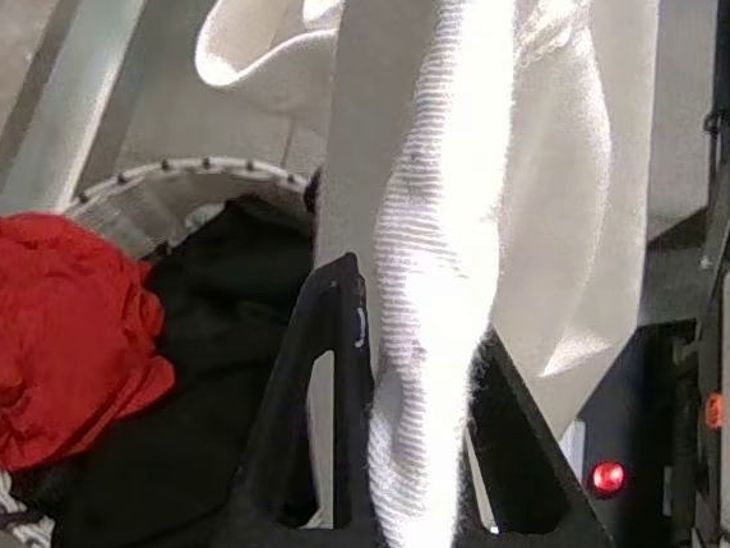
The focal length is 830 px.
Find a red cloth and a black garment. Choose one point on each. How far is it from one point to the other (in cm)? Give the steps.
Red cloth: pixel (68, 372), depth ≈ 61.5 cm
Black garment: pixel (135, 496), depth ≈ 62.1 cm
Offset in the image plane ≈ 10.5 cm
Depth offset = 62.1 − 61.5 = 0.6 cm
Straight-line distance = √(offset in the image plane² + depth offset²) = √(10.5² + 0.6²) = 10.5 cm
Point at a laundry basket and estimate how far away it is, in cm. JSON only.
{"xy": [147, 206], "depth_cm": 71.7}
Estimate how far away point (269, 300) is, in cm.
65.1
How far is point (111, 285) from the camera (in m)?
0.63
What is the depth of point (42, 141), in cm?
90.4
